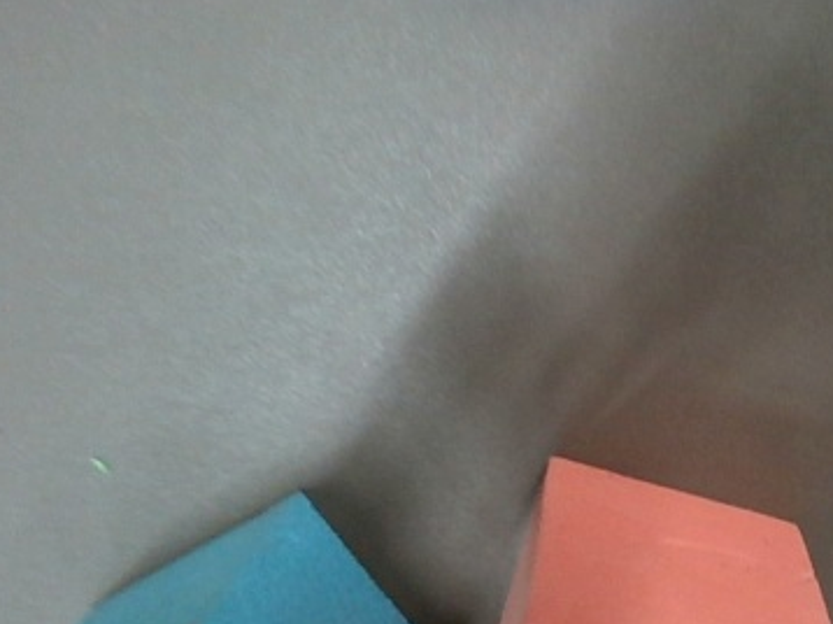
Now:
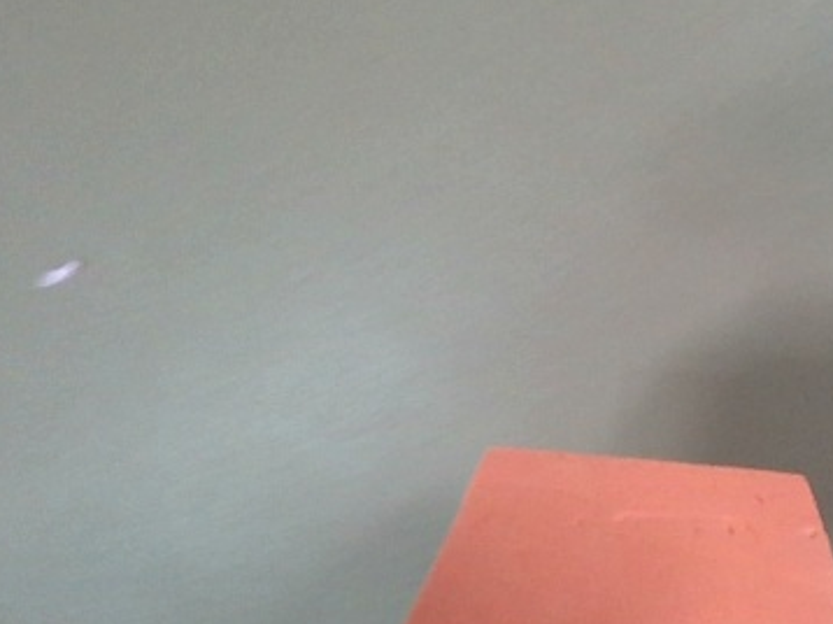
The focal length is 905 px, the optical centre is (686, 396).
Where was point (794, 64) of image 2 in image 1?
out of view
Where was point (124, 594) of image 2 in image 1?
out of view
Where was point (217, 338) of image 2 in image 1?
out of view
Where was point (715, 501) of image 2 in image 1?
moved
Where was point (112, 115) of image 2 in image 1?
out of view
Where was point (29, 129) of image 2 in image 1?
out of view
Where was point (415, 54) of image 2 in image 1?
out of view
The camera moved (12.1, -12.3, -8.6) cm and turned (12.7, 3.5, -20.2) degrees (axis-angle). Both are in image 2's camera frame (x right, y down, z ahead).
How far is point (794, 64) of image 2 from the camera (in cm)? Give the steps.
Match in image 1: out of view, so can't triangulate
Estimated depth: about 23.9 cm
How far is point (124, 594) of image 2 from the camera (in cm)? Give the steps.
Match in image 1: out of view, so can't triangulate
Estimated depth: about 26.0 cm
